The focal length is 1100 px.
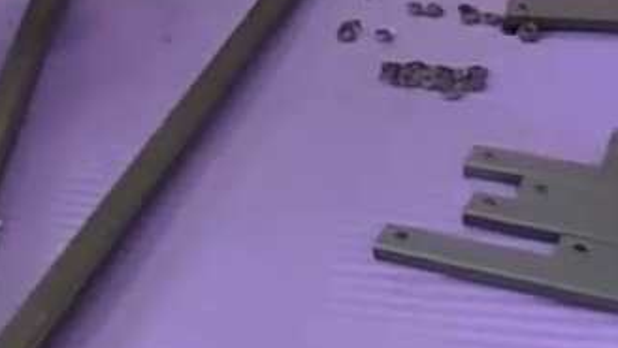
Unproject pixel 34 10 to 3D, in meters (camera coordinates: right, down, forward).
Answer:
(-0.188, -0.112, 0.761)

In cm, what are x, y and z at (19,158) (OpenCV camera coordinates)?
(-16.1, -0.8, 61.7)

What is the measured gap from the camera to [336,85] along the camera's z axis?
0.682 m

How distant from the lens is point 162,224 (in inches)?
22.01

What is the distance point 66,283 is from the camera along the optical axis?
521 millimetres

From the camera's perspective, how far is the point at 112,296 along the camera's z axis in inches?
20.41

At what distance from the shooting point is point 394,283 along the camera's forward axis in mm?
524

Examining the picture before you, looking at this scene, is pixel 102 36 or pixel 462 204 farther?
pixel 102 36

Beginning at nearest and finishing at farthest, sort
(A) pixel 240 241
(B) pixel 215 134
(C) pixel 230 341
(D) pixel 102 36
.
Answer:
(C) pixel 230 341
(A) pixel 240 241
(B) pixel 215 134
(D) pixel 102 36

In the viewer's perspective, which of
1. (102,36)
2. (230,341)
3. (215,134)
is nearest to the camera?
(230,341)

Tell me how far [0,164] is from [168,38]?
169 millimetres

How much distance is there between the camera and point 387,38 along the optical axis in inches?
28.81

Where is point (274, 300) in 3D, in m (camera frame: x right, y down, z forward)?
(-0.016, 0.059, 0.517)

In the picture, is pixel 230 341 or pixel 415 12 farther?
pixel 415 12

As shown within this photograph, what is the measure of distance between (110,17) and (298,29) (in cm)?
12.9

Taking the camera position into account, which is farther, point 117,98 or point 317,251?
point 117,98

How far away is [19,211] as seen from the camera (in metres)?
0.587

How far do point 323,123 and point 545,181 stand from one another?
5.45 inches

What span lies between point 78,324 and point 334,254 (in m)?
0.127

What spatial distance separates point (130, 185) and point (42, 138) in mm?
84

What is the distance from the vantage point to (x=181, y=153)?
2.009ft

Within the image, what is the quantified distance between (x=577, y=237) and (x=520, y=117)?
12.0 cm

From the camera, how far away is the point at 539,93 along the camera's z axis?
65.6 cm
